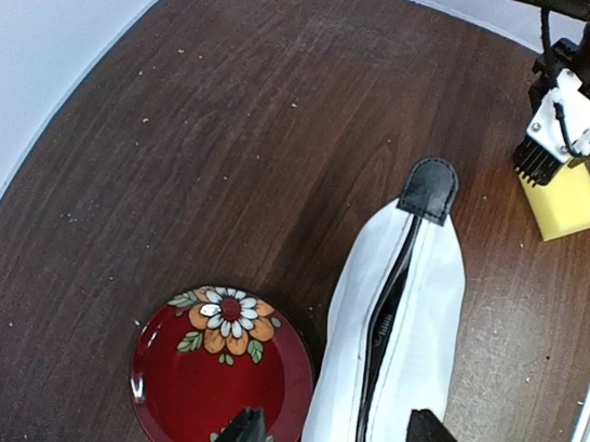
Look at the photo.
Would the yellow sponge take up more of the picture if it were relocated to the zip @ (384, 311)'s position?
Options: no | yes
yes
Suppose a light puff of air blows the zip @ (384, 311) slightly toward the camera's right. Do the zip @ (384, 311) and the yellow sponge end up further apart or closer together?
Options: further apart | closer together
closer together
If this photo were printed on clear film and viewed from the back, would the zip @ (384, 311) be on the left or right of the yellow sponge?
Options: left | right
right
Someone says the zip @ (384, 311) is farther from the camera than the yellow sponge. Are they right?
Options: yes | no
no
